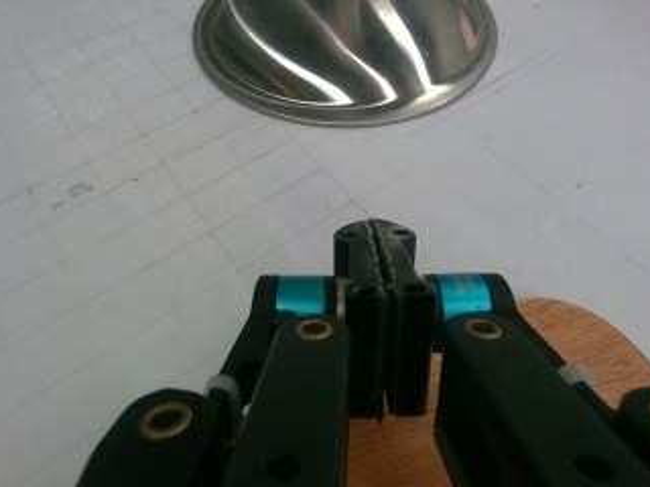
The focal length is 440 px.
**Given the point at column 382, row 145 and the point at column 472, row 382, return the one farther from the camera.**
The point at column 382, row 145

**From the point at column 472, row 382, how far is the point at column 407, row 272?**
2.4 centimetres

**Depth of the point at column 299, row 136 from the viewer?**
17.6 centimetres

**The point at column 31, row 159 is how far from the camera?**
17.2 centimetres

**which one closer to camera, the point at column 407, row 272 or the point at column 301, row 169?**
The point at column 407, row 272

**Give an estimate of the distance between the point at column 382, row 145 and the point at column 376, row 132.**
0.7 centimetres

